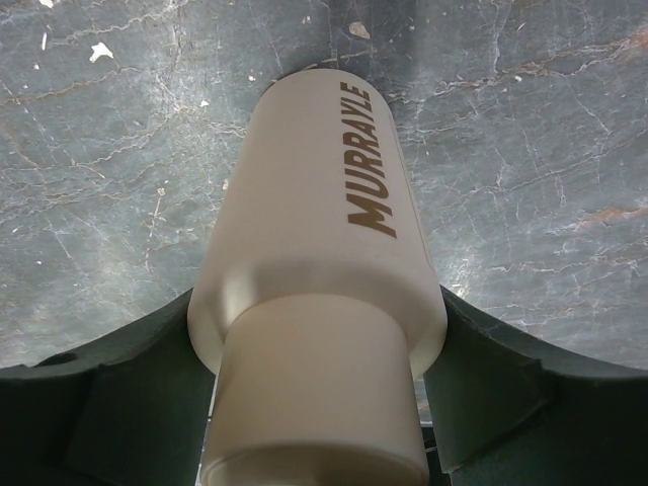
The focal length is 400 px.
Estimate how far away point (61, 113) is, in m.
0.19
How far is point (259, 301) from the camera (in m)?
0.09
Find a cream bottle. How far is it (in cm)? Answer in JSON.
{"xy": [318, 311], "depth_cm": 8.7}
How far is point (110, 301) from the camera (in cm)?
27.9
